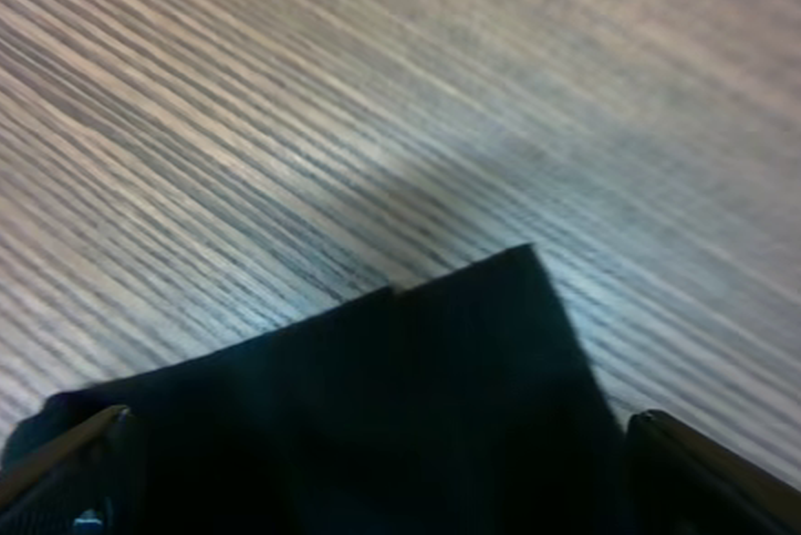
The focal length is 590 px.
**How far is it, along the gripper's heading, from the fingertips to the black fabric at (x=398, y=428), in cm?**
About 3.0 cm along the axis.

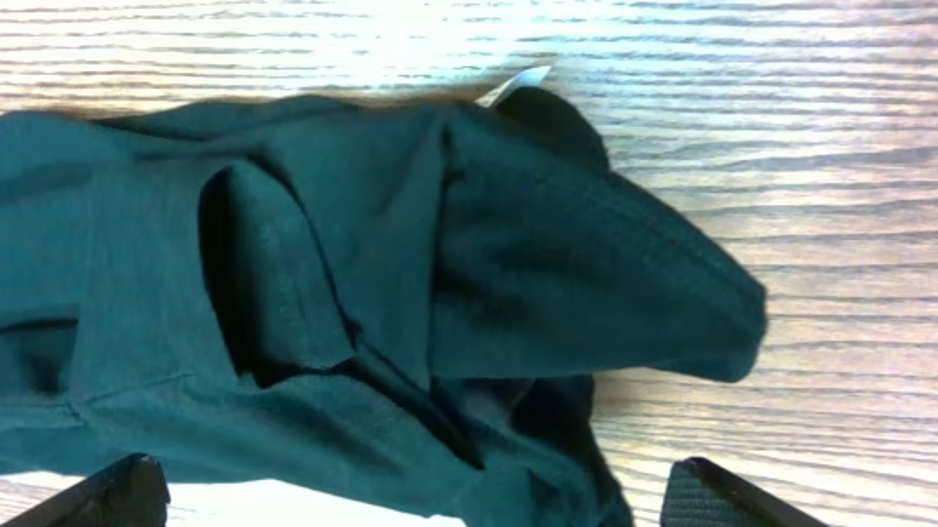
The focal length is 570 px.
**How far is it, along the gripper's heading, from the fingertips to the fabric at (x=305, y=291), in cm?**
About 9.6 cm along the axis.

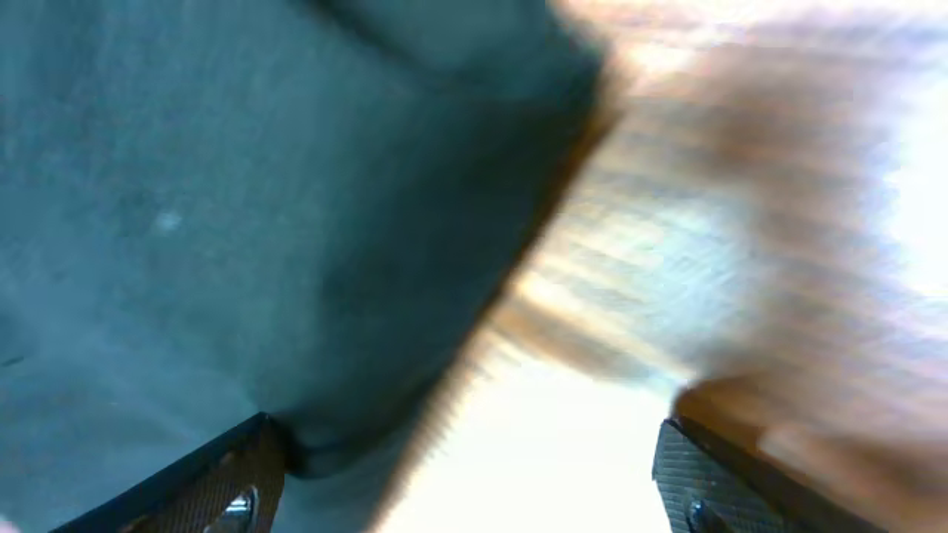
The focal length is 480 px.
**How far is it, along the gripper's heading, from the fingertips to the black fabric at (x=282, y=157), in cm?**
About 4.6 cm along the axis.

